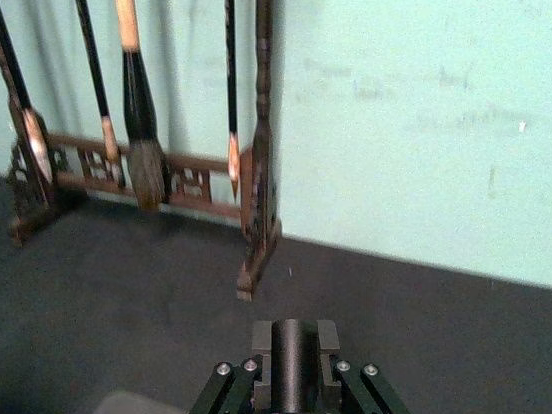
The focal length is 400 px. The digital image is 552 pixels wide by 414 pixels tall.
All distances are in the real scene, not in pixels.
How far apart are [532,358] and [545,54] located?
22.6 cm

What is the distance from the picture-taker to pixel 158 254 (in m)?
0.40

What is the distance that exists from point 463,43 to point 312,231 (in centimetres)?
21.8

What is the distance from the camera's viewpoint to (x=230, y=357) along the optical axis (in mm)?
298

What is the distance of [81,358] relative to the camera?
0.972 ft

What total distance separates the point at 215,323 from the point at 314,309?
0.09 meters

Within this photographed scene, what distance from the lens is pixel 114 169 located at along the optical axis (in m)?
0.37

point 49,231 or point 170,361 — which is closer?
point 170,361

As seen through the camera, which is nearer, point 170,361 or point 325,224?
point 170,361

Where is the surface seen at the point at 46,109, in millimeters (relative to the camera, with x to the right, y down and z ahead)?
(-266, -113, 454)

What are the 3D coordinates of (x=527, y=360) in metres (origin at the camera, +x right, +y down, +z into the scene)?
(0.193, 0.118, 0.299)

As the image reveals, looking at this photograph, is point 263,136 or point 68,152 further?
point 68,152

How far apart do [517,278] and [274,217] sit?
24.1cm

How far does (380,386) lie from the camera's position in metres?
0.12

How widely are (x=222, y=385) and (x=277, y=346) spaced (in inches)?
1.16

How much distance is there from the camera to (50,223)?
0.44 m

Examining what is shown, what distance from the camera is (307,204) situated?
40.1 centimetres

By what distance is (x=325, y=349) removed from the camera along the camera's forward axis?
5.52 inches

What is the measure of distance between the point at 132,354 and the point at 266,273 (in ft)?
0.45

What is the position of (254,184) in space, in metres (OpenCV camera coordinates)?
(-0.018, -0.019, 0.331)

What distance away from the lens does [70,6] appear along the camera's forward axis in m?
0.38
